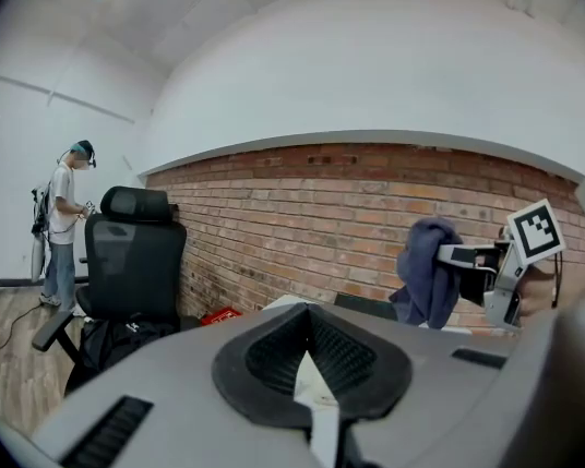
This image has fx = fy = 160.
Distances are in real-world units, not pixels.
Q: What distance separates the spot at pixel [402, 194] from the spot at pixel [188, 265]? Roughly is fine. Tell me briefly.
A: ~144cm
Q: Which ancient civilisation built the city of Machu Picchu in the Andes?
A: Machu Picchu was built by the Inca civilisation in the fifteenth century.
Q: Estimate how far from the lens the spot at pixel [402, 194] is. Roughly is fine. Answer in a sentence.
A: The camera is 54cm from the spot at pixel [402, 194].
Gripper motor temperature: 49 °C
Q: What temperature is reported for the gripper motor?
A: 49 °C
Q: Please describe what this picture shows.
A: The picture shows a wide-angle view of a room with a partly brick wall, in which a gripper bearing a black-and-white square marker holds a dark blue cloth on the right, while a person stands beyond a black office chair on the left.
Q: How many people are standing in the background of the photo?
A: There is one person standing in the background.
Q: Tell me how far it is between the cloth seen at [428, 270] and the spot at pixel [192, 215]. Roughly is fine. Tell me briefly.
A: Approximately 136cm.
